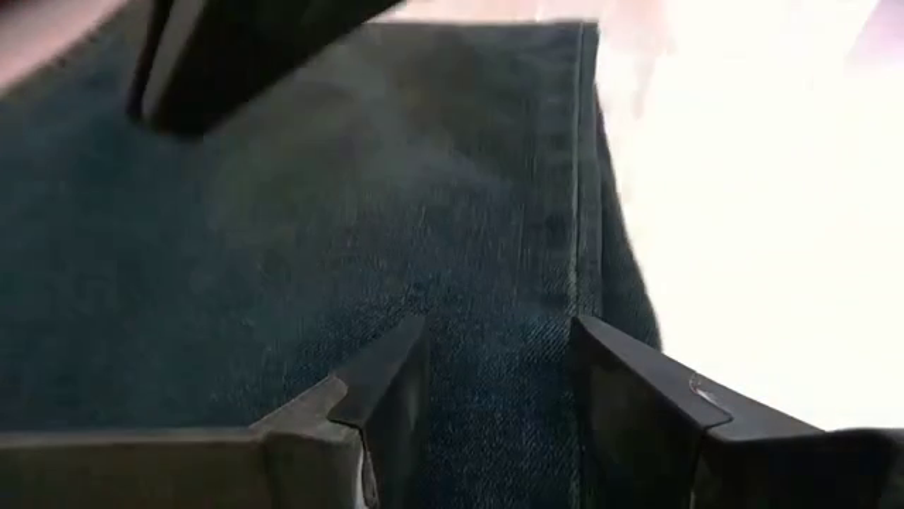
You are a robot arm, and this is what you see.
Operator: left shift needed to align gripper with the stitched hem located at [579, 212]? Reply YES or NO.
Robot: NO
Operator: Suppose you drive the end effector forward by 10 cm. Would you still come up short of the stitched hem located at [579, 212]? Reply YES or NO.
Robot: NO
